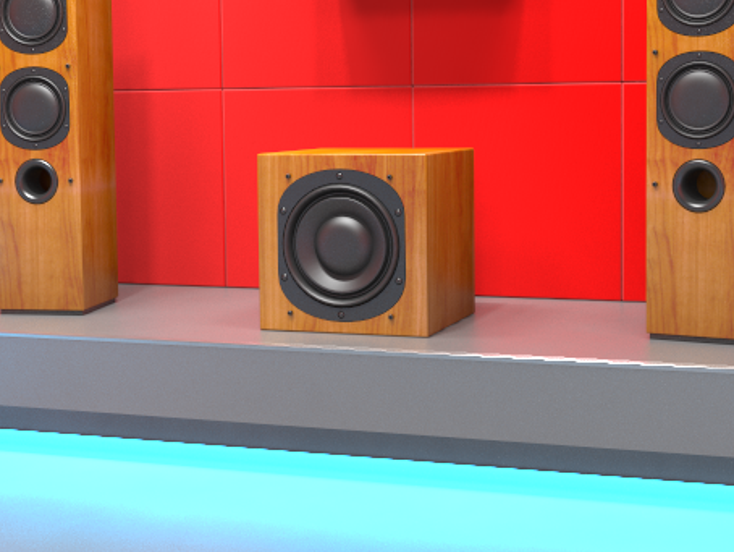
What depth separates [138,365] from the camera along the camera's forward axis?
2.84m

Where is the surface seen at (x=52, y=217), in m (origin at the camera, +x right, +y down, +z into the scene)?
(-0.69, -0.13, 3.15)

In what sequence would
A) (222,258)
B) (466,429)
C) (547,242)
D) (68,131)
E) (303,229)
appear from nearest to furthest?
1. (466,429)
2. (303,229)
3. (68,131)
4. (547,242)
5. (222,258)

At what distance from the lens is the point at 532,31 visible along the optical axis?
3.29 meters

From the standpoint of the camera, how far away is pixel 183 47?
3.60 metres

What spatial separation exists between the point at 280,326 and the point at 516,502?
64 cm

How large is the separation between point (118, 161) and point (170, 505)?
136 centimetres

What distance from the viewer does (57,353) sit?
2.90 meters

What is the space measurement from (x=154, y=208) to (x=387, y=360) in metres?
1.22

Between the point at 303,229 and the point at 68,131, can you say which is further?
the point at 68,131

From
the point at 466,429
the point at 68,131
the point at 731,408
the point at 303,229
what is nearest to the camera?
the point at 731,408

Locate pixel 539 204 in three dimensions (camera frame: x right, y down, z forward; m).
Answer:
(0.40, -0.17, 3.33)

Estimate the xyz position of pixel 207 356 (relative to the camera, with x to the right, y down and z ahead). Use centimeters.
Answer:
(-31, 16, 279)

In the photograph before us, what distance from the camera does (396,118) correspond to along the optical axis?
343 centimetres

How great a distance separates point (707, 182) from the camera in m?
2.91

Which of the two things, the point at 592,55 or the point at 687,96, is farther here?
the point at 592,55

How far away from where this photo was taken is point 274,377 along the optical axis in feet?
8.99

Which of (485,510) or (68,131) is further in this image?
(68,131)

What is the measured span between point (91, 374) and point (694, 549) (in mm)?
1240

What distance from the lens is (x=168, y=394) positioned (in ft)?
9.26

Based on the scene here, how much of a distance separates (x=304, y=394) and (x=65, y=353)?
52cm

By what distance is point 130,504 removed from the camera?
258cm

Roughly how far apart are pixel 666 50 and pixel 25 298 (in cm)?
149
